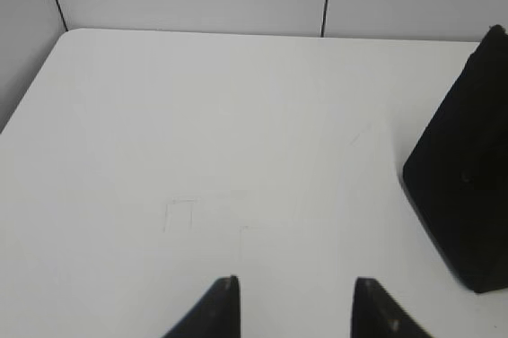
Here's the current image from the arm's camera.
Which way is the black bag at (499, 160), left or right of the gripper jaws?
right
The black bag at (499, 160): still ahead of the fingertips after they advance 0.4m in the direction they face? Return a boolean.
False
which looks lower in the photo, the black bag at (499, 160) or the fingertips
The fingertips
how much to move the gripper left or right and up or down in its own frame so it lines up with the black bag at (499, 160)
Right by 0.171m and down by 0.036m
